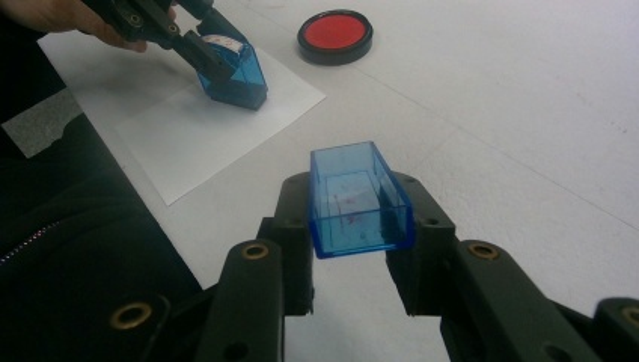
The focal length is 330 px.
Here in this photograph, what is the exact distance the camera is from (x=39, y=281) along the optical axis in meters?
0.173

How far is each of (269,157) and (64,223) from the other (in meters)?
0.129

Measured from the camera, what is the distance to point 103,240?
0.631ft

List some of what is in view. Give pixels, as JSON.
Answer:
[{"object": "blue clear cap", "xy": [359, 199]}]

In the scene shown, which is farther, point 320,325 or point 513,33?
point 513,33

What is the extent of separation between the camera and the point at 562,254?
18.1cm

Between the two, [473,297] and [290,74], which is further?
[290,74]

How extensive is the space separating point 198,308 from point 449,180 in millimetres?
187

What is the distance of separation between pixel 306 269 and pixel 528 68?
0.917 ft

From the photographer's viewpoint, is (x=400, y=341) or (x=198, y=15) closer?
(x=400, y=341)

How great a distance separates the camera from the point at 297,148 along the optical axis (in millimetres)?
241

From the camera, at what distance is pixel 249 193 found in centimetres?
22.3

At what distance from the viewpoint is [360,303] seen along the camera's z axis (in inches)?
6.94

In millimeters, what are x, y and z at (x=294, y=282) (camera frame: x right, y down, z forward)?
(-6, 25, 79)

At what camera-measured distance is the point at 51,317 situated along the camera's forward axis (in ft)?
0.565

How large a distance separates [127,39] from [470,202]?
9.50 inches

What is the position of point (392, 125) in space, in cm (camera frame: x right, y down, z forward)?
(5.6, -4.2, 24.5)

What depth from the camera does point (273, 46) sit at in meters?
0.316
